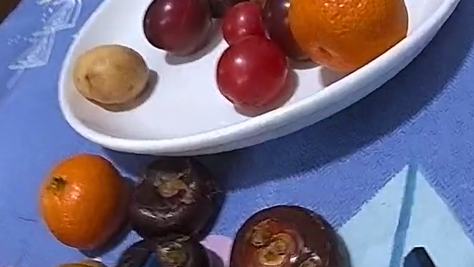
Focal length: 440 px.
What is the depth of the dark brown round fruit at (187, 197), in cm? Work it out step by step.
Physical size ≈ 3.9 cm
Opposite edges: (131, 197), (221, 197)
Size in the image = 221 - 131 = 90 px
Distance = focal length · physical size / size in the image = 440 · 3.9 / 90 = 19.1 cm
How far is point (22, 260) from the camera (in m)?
0.212
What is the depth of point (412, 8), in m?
0.209
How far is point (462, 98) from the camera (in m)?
0.178
